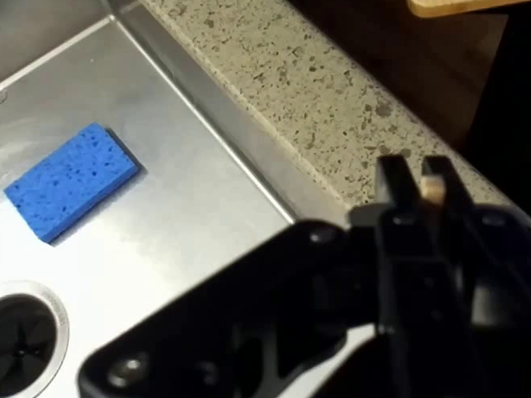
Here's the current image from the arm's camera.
Please tell me how long the blue sponge is. Use cm. -> 11.0cm.
Distance of the blue sponge from the lens in cm? -> 57.1cm.
